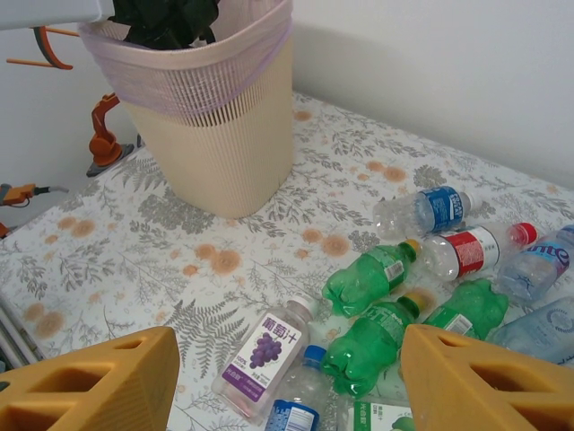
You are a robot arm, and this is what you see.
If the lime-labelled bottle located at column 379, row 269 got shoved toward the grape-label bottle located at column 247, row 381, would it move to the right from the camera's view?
no
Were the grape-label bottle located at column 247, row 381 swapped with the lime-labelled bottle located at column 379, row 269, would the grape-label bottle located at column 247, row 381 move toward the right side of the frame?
yes
